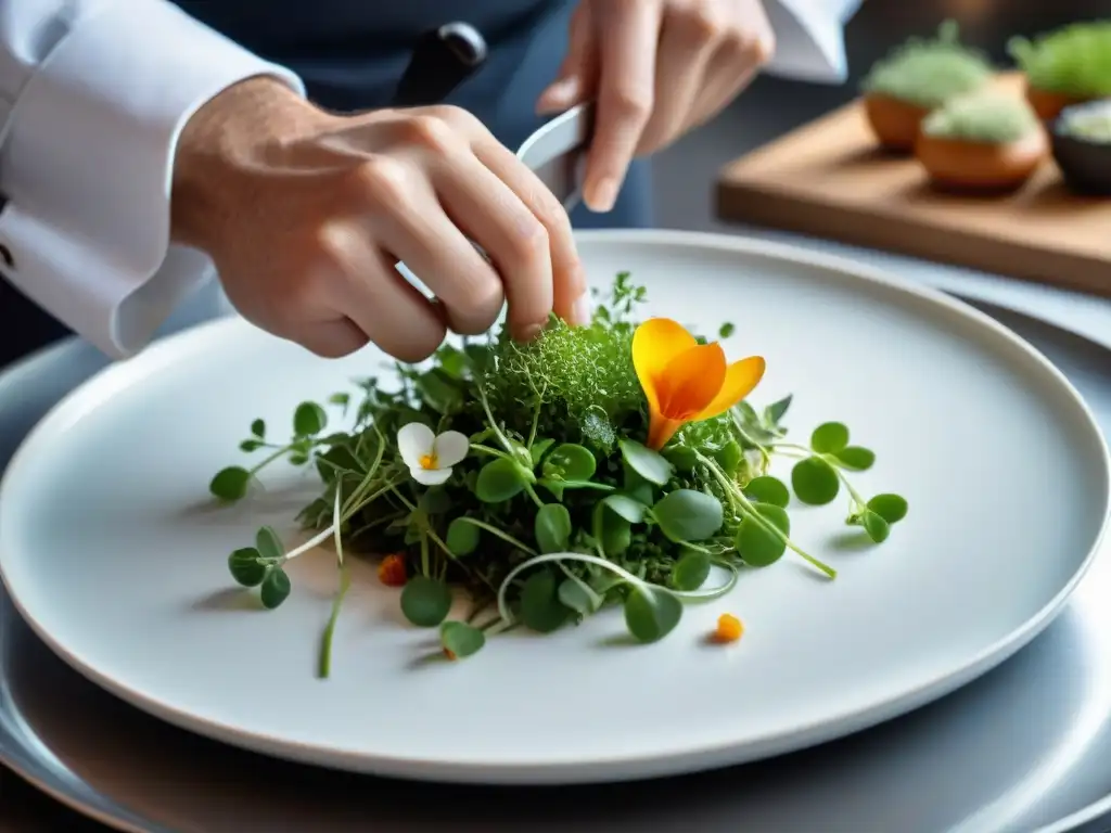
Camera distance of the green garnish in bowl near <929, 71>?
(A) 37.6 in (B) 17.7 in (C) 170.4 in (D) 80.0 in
(A) 37.6 in
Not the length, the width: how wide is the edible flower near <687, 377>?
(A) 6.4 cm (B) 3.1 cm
(B) 3.1 cm
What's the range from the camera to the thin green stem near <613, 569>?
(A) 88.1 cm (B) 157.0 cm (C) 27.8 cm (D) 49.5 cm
(D) 49.5 cm
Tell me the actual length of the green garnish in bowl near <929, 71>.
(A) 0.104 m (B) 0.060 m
(B) 0.060 m
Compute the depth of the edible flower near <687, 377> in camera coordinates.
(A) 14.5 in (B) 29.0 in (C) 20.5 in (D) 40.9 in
(C) 20.5 in
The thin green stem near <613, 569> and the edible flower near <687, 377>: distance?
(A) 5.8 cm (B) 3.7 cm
(A) 5.8 cm
